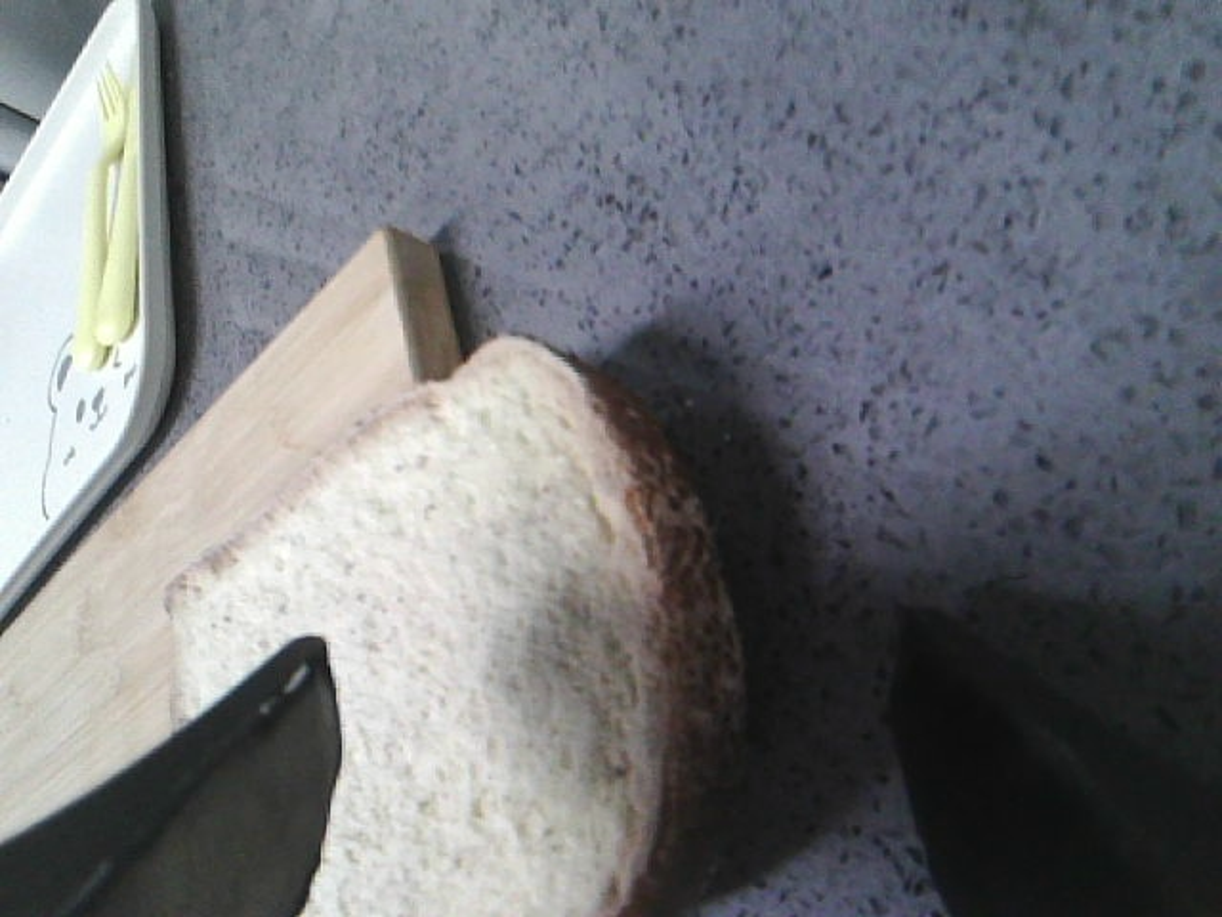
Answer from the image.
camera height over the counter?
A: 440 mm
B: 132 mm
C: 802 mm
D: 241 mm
B: 132 mm
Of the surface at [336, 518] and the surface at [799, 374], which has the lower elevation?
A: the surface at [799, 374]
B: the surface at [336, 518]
A: the surface at [799, 374]
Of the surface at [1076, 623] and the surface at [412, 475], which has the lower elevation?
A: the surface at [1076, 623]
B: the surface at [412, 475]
A: the surface at [1076, 623]
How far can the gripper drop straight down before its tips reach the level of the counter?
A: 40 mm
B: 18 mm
A: 40 mm
